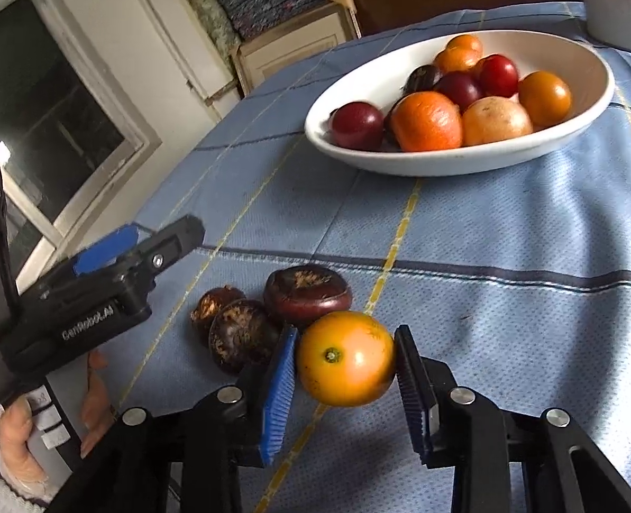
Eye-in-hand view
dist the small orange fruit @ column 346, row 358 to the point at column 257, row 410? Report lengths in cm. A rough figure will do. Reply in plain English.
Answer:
The small orange fruit @ column 346, row 358 and the point at column 257, row 410 sit about 4 cm from each other.
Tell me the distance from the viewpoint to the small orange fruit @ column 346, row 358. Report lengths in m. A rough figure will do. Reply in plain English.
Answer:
The camera is separated from the small orange fruit @ column 346, row 358 by 0.10 m.
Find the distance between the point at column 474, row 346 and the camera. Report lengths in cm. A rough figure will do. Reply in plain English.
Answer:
Along the camera's viewing axis, the point at column 474, row 346 is 12 cm out.
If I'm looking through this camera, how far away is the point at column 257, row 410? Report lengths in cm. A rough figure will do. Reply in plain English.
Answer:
From the viewpoint of this photo, the point at column 257, row 410 is 7 cm away.
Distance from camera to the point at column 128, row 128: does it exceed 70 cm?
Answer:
Yep
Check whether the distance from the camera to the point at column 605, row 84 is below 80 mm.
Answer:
Nope
